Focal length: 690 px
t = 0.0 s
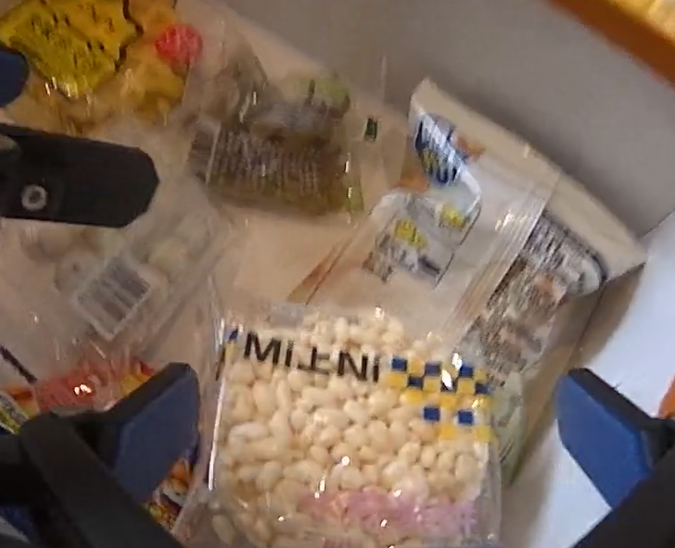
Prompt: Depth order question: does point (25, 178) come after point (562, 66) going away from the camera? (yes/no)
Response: no

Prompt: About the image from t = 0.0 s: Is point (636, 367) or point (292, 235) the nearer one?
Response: point (636, 367)

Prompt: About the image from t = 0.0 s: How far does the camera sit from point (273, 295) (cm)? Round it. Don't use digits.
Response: twenty-five centimetres

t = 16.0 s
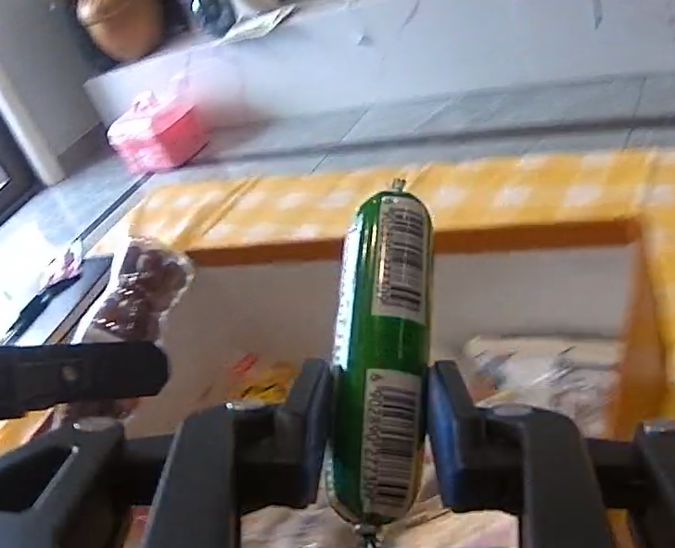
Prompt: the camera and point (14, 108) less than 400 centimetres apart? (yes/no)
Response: yes

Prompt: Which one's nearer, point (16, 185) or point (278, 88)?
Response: point (278, 88)

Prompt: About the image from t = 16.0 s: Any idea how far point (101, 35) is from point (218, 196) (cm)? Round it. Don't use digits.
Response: one hundred eighty-seven centimetres

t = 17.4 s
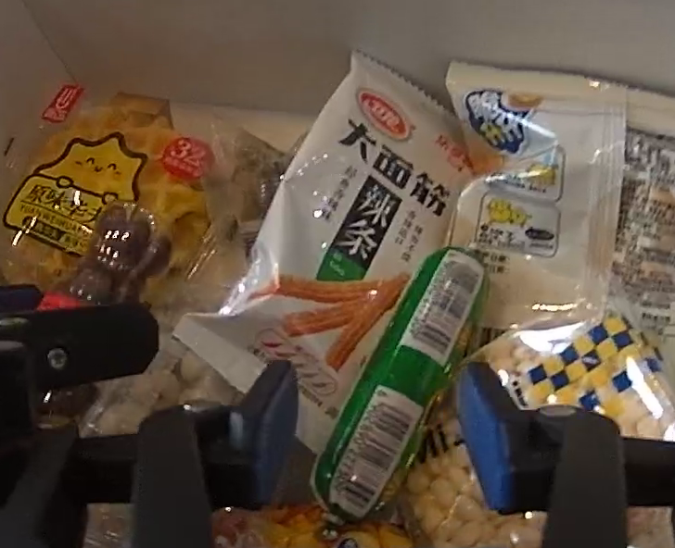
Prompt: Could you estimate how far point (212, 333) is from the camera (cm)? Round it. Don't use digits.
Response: eighteen centimetres

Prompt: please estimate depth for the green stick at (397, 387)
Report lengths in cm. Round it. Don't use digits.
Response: eighteen centimetres

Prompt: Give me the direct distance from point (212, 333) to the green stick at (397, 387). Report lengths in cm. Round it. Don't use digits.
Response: five centimetres

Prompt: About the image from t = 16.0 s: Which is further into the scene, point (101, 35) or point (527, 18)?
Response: point (101, 35)

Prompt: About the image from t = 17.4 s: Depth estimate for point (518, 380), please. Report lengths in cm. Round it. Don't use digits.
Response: eighteen centimetres

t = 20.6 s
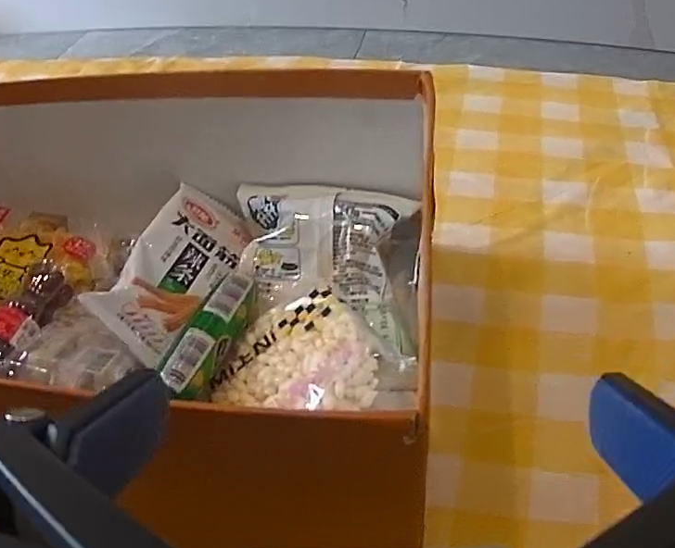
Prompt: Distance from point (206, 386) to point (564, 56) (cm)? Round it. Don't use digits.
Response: one hundred forty centimetres

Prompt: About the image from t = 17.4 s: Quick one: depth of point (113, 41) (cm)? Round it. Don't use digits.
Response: twenty-six centimetres

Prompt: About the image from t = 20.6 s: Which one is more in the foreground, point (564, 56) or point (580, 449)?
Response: point (580, 449)

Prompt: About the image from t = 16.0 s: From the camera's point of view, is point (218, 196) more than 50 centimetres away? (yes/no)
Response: yes

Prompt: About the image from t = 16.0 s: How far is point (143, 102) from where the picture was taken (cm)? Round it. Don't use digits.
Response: two hundred twenty-four centimetres

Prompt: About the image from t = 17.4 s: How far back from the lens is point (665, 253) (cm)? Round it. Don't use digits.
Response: eighteen centimetres

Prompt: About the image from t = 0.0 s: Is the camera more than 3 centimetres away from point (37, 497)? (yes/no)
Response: yes

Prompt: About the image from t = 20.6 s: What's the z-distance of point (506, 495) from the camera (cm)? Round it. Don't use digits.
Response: twenty-nine centimetres

